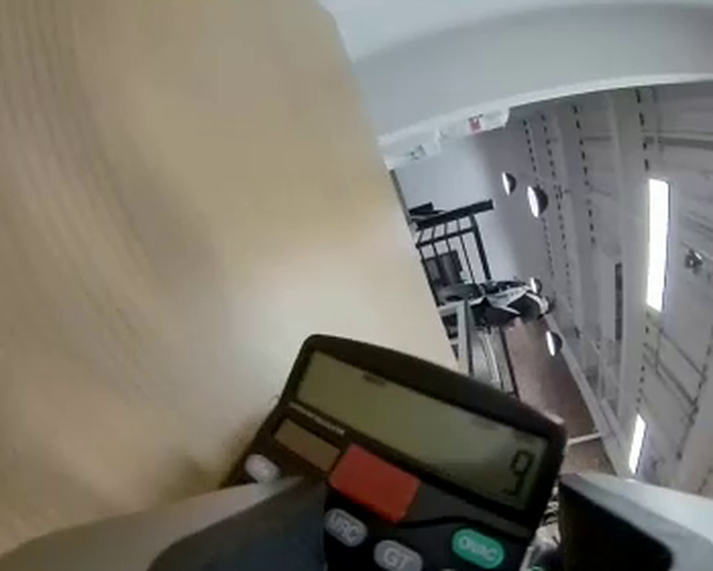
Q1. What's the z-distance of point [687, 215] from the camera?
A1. about 72.8 in

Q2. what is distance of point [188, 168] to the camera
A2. about 8.9 in

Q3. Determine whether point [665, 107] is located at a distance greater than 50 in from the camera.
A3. yep

